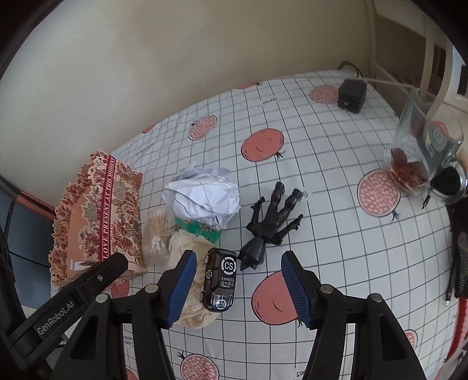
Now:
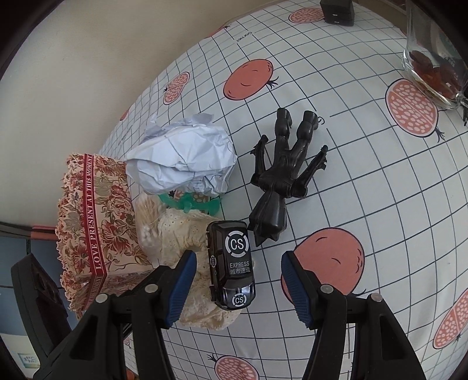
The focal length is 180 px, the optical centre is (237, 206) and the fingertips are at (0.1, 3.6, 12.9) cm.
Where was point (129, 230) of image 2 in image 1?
[134, 235]
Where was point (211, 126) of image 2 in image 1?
[230, 183]
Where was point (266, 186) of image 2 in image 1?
[256, 232]
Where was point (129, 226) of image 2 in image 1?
[135, 231]
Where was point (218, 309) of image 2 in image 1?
[203, 309]
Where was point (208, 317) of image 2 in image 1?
[192, 315]
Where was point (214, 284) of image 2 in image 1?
[205, 290]
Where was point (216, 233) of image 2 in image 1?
[215, 255]
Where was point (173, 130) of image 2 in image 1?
[204, 177]
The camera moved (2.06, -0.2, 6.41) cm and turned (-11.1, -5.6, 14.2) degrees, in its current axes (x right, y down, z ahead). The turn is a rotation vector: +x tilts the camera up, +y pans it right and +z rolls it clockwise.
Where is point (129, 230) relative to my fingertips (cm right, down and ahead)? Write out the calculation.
Same point in image 1: (134, 235)
Lens distortion: too large to triangulate
Depth by eye ≈ 22.7 cm
Right of the camera ≈ -15.7 cm
Down from the camera ≈ 3.5 cm
From the fingertips = (right, down, depth) − fingertips = (-15.7, 3.5, 22.7) − (0.1, 3.6, 12.9) = (-15.8, -0.1, 9.8) cm
If I closed now, would that point be between the fingertips? no
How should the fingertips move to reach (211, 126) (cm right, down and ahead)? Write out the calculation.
Same point in image 1: (230, 183)
Lens distortion: too large to triangulate
Depth by eye ≈ 12.3 cm
Right of the camera ≈ -1.9 cm
Down from the camera ≈ -5.9 cm
From the fingertips = (right, down, depth) − fingertips = (-1.9, -5.9, 12.3) − (0.1, 3.6, 12.9) = (-2.0, -9.5, -0.6) cm
If I closed now, would that point be between the fingertips? no
